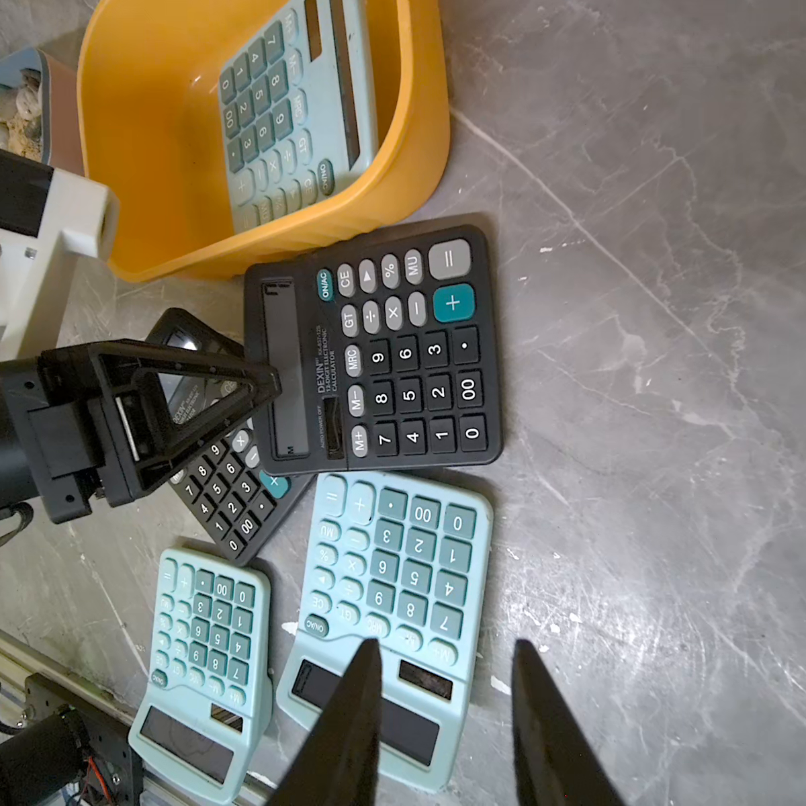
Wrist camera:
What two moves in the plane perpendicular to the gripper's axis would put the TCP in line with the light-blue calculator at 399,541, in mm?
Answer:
Go 23 millimeters to the left and 98 millimeters down.
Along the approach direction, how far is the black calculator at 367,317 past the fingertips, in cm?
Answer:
Still 19.2 centimeters.
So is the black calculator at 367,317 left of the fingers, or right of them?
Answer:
Confirmed: left.
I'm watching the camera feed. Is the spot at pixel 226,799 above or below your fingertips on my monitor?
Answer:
In the photo, the spot at pixel 226,799 is below the fingertips.
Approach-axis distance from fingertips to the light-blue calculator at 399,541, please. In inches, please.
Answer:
Approximately 5.6 inches.
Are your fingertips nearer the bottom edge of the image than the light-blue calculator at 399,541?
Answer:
Yes.
